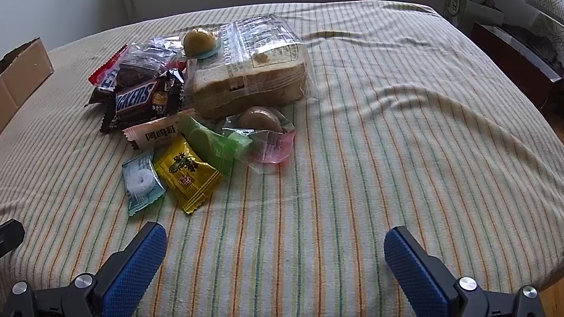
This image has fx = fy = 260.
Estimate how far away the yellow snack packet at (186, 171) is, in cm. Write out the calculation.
Real size ≈ 2.3 cm
Opposite edges: (170, 188), (200, 158)
Apparent size = √((200 - 170)² + (188 - 158)²) = 42 px
Depth = focal length × real size / apparent size = 260 × 2.3 / 42 = 14.2 cm
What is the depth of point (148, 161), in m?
0.143
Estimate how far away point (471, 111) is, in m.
0.161
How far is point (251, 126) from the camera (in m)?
0.151
